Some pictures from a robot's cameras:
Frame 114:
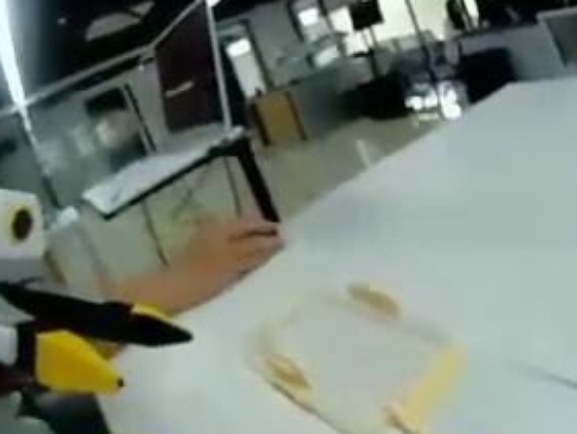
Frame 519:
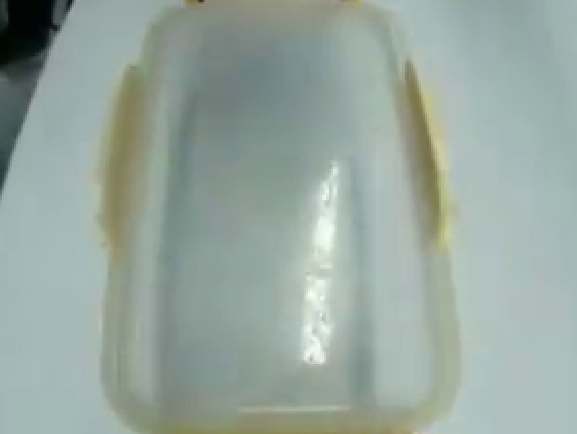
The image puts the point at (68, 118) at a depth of 0.27 m.
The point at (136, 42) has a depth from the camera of 0.30 m.
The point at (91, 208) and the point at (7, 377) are 0.12 m apart.
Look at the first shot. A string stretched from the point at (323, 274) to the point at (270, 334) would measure 0.10 m.
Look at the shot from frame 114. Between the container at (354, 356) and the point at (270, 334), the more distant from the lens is the point at (270, 334).
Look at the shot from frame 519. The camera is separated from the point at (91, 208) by 0.24 m.
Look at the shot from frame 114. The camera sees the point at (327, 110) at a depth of 4.94 m.
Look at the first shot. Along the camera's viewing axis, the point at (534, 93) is 0.89 m out.
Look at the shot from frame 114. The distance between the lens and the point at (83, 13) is 4.26 m.
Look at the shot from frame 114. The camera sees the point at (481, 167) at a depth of 0.60 m.
